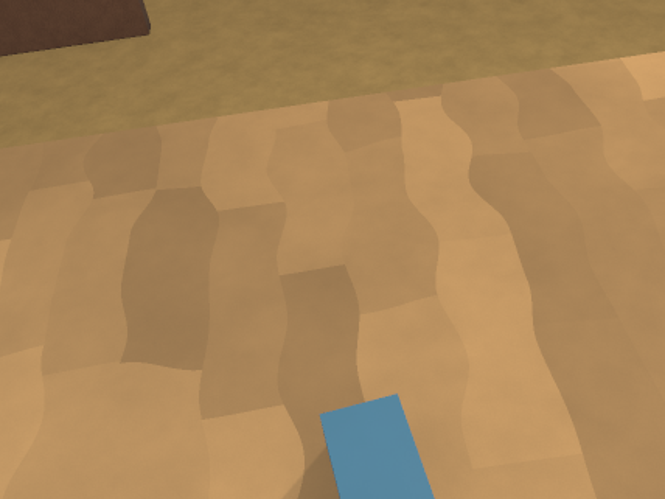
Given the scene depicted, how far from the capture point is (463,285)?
1.322 ft

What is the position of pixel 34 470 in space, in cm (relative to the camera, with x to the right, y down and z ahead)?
(-14.6, 10.9, 34.9)

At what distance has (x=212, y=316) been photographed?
0.407 meters

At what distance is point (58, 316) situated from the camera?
16.57 inches

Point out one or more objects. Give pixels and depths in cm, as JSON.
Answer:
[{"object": "block", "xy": [379, 468], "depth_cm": 29.8}]

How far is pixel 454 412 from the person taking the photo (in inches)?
13.58

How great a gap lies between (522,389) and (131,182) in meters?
0.308

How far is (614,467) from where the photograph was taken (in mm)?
316

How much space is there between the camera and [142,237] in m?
0.463

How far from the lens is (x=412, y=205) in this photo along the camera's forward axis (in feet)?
1.495

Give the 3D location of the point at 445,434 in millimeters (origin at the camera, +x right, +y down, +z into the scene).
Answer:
(54, 89, 337)

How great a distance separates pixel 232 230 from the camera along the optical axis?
458 millimetres
